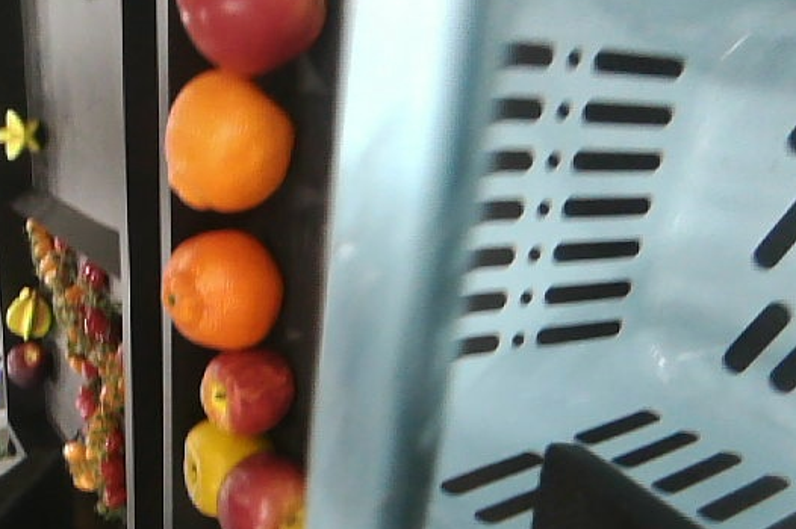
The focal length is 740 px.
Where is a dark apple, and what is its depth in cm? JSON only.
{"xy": [261, 493], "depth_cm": 53.6}
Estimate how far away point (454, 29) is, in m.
0.074
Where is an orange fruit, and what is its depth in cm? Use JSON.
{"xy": [227, 132], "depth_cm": 49.8}
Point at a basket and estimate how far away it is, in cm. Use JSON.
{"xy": [631, 327], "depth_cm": 30.3}
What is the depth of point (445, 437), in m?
0.257
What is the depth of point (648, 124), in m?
0.273
